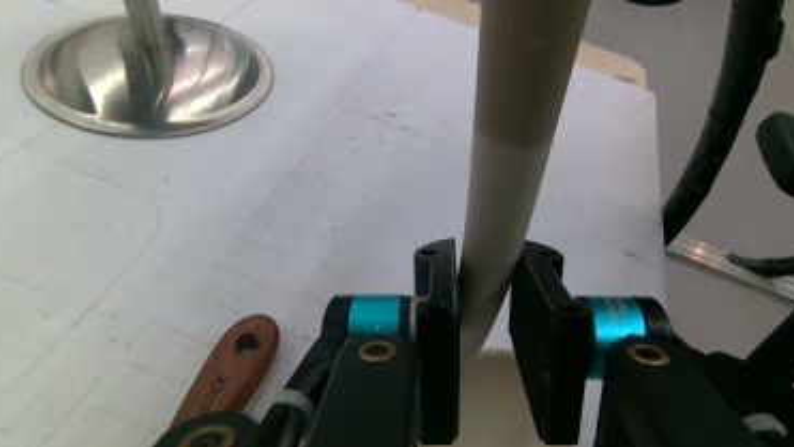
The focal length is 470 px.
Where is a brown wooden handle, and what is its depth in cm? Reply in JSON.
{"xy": [230, 366], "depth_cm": 18.7}
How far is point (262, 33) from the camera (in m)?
0.37
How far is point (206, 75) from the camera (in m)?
0.31
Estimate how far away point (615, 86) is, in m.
0.44
